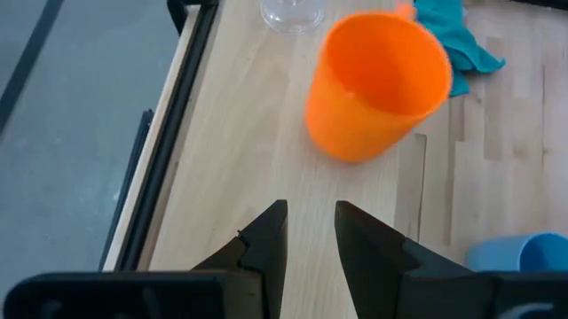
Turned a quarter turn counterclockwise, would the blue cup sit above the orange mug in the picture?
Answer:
Yes.
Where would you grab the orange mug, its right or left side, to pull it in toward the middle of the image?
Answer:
Left.
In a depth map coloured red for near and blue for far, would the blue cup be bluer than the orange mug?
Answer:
Yes.
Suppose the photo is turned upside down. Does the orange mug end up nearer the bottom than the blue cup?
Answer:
Yes.
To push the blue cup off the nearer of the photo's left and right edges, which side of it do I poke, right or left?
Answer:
Left.
